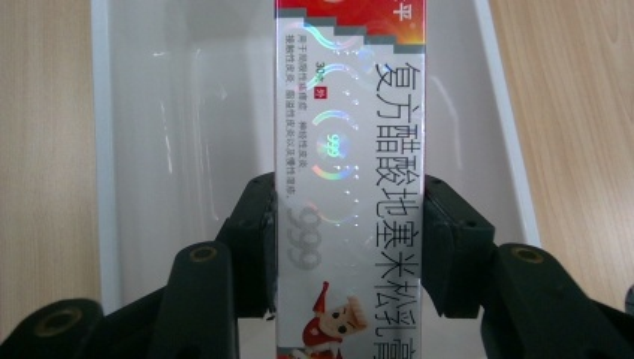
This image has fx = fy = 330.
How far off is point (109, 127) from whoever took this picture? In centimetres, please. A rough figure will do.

13cm

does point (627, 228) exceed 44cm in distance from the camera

no

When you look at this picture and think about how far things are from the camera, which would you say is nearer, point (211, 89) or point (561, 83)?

point (211, 89)

